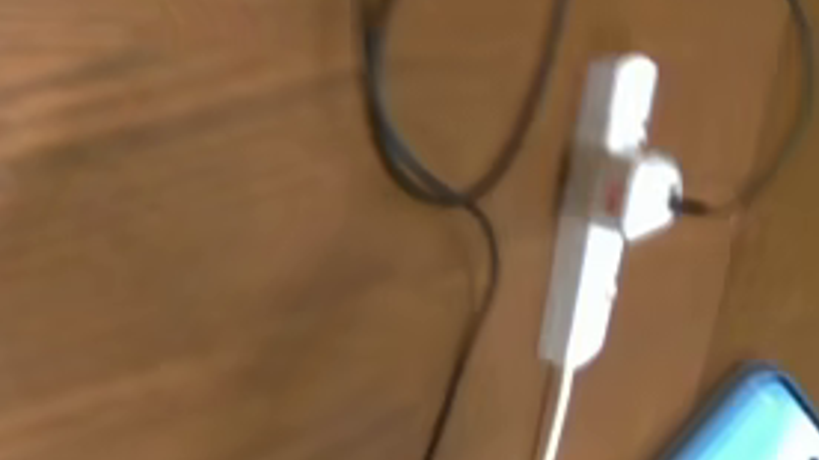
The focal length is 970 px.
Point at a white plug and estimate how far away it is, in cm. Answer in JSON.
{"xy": [624, 179], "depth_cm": 58.1}
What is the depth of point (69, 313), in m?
0.335
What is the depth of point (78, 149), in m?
0.321
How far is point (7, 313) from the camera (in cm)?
31.5
